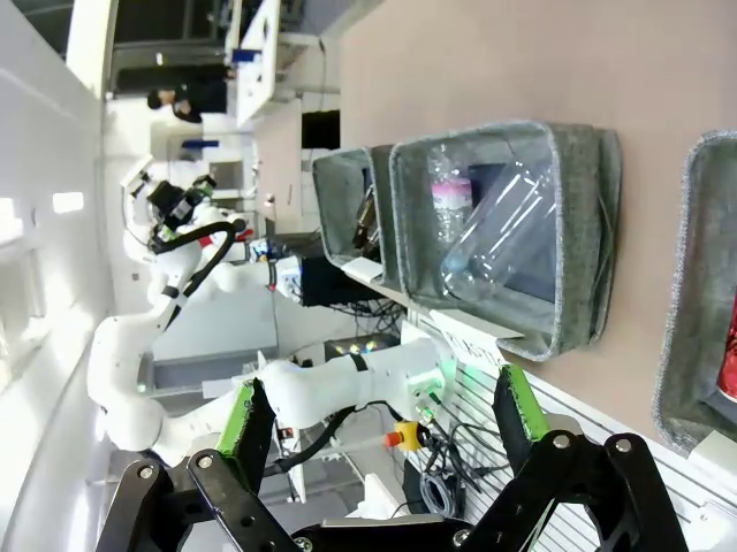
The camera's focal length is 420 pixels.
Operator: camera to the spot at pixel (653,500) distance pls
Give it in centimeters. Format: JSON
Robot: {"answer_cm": 6.9}
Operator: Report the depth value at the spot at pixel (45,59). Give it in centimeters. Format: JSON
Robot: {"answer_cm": 263.9}
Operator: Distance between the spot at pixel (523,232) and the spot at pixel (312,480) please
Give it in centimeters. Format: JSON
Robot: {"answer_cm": 371.3}
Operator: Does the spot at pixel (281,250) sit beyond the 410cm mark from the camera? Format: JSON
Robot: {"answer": false}
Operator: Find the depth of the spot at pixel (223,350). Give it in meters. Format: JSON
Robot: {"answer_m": 5.355}
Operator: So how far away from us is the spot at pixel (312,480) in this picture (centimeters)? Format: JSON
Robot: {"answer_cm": 360.4}
